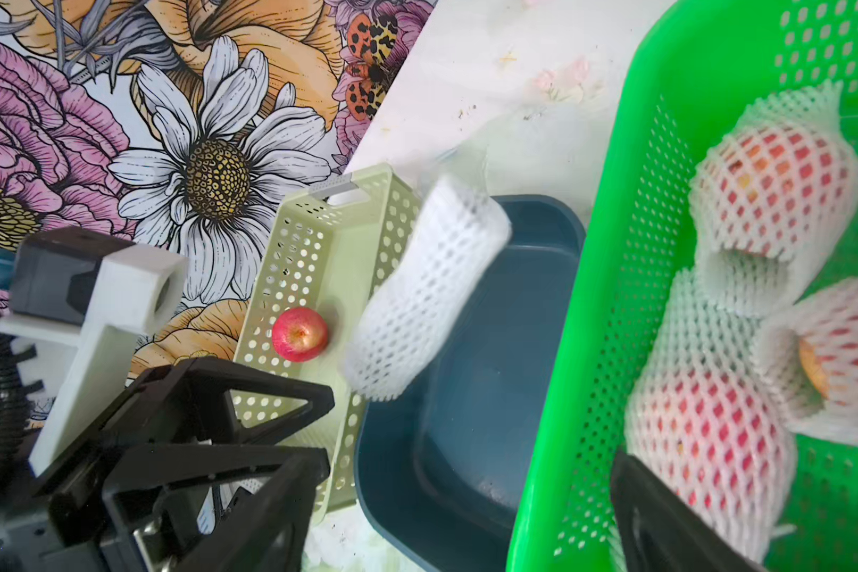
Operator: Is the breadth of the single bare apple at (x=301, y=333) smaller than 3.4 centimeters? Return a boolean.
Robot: False
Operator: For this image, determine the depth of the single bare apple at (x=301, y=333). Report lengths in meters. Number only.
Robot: 0.41
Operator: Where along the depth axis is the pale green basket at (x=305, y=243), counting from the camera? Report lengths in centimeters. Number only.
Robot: 48
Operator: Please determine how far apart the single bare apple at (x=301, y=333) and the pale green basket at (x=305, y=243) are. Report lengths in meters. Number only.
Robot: 0.13
